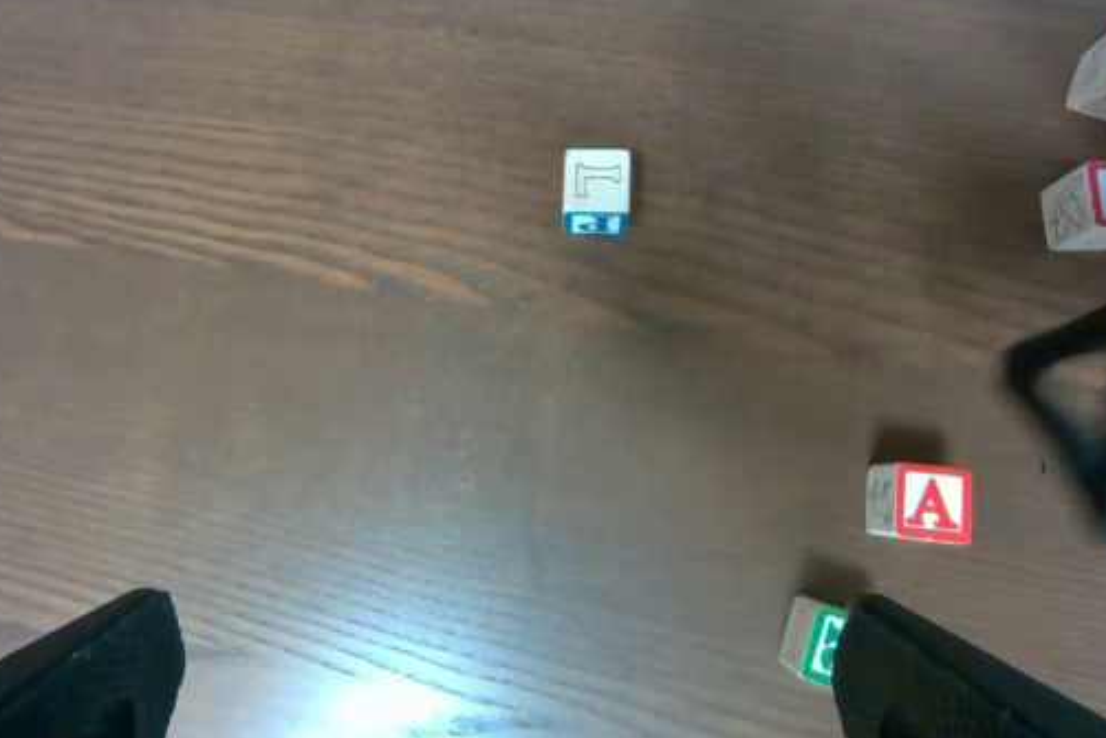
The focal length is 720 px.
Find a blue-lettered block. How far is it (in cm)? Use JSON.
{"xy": [595, 166], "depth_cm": 32.3}
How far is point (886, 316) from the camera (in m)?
0.33
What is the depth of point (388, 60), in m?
0.38
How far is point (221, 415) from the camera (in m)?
0.35
